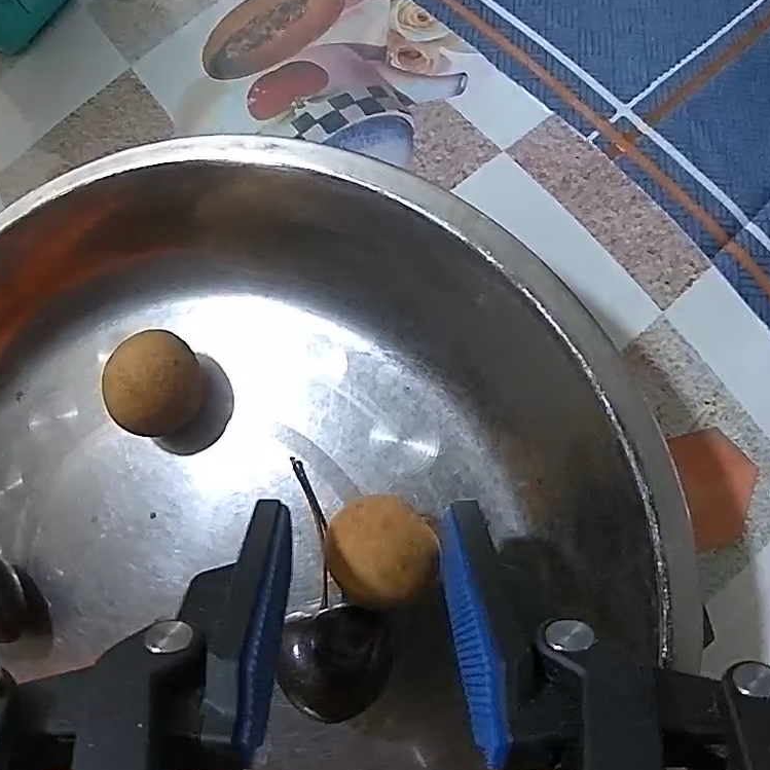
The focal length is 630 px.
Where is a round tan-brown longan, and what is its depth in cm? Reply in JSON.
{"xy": [378, 549], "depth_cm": 10.8}
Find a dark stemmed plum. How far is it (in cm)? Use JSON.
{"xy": [333, 656], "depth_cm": 12.2}
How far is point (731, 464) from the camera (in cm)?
13.2
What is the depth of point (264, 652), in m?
0.084
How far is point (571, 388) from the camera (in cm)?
12.0
